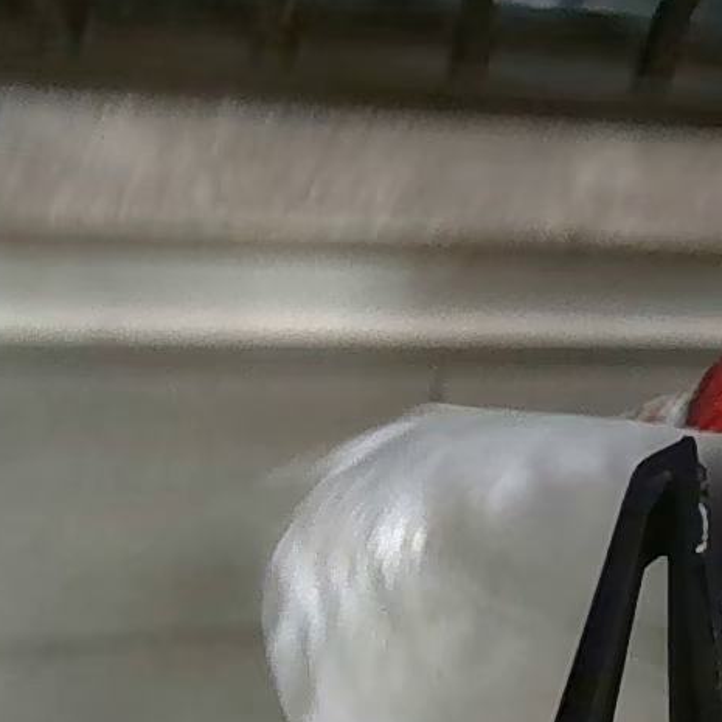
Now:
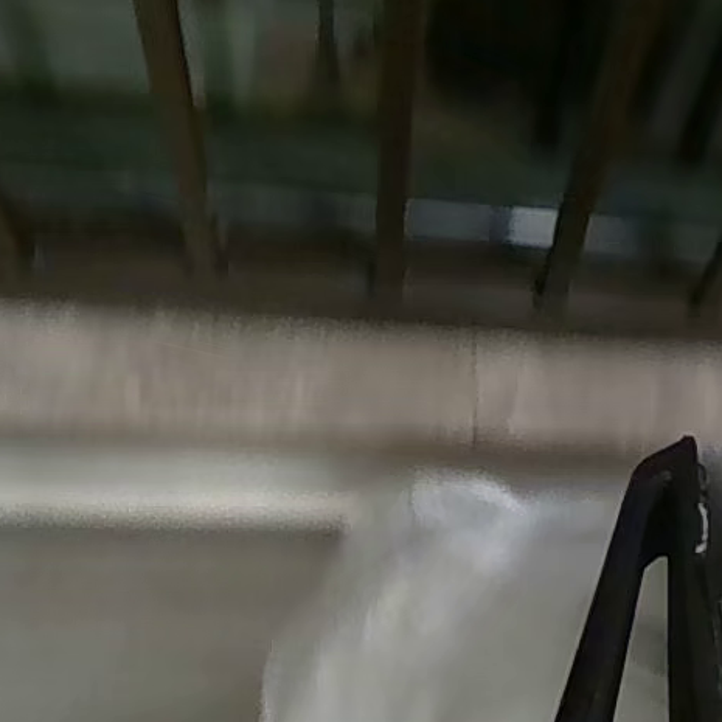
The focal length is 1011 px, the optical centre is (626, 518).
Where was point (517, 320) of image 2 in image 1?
[615, 104]
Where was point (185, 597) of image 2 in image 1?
[262, 421]
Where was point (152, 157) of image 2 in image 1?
out of view
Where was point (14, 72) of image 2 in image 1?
out of view
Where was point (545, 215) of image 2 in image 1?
out of view
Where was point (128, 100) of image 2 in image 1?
out of view
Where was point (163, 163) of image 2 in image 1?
out of view
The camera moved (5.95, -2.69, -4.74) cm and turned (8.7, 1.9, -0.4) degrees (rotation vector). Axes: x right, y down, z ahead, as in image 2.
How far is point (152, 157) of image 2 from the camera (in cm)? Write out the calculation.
Same point in image 1: out of view, so can't triangulate
Depth ≈ 71.8 cm
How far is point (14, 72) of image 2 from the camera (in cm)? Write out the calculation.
Same point in image 1: out of view, so can't triangulate
Depth ≈ 64.4 cm
